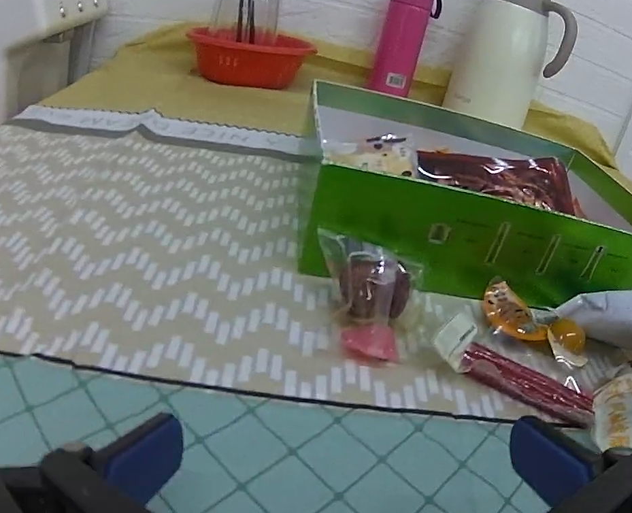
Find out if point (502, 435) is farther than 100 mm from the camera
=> Yes
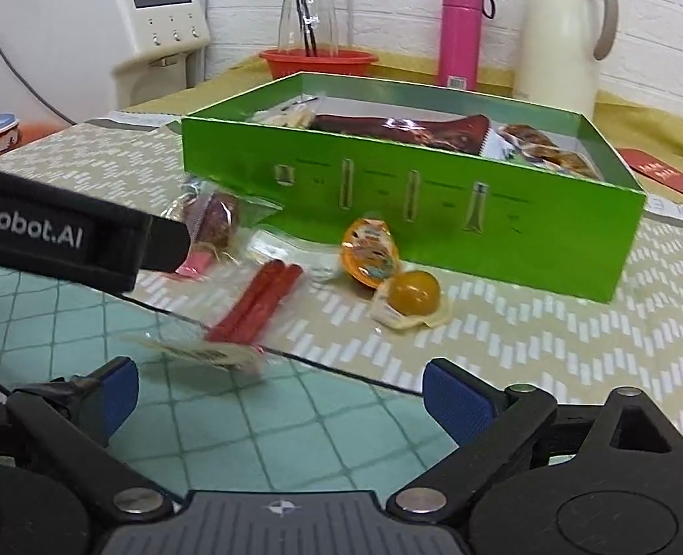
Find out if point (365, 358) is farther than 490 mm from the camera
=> No
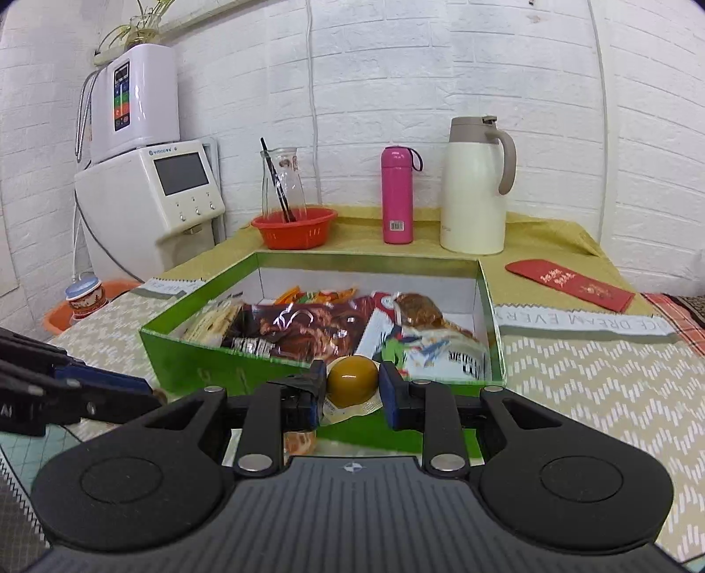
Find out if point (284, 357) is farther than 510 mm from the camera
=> No
